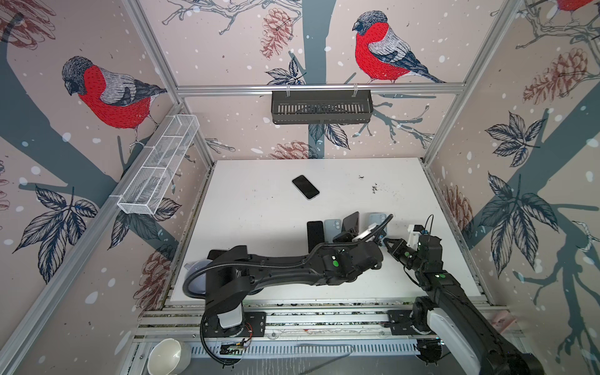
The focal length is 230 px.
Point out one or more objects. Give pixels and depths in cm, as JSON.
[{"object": "white bowl", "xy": [168, 357], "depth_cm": 68.5}, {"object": "black phone", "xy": [308, 190], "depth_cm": 114.7}]
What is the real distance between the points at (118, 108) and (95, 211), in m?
0.32
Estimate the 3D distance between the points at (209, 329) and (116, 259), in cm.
35.7
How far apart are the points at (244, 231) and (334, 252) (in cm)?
52.6
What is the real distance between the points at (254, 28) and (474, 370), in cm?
113.9
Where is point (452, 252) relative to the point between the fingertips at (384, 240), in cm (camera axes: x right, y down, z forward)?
29.2, 6.4, 5.0
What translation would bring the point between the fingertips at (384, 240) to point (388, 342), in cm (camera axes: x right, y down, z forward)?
-4.2, 27.7, -16.1
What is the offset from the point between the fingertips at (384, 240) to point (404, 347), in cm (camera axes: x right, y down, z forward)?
0.3, 28.9, -17.1
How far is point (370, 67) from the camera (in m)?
0.93
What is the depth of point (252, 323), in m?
0.74
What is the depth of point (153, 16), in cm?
78.3
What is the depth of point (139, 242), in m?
0.78
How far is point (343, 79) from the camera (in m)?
0.96
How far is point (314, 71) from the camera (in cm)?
94.7
